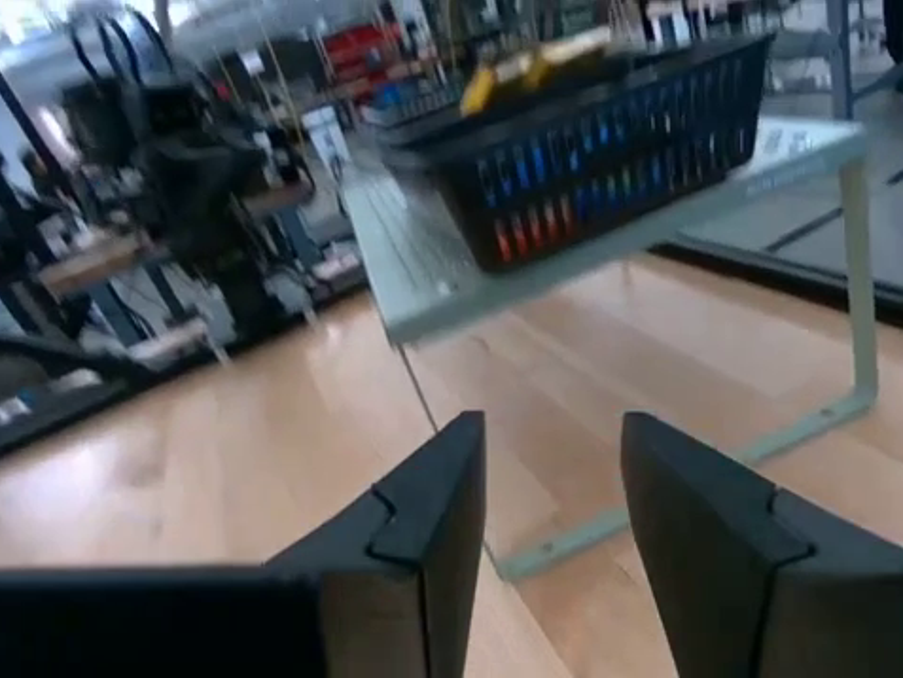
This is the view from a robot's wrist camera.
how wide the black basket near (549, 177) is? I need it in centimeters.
My estimate is 5.3 cm.
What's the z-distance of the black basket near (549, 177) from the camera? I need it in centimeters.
22.6 cm or so.
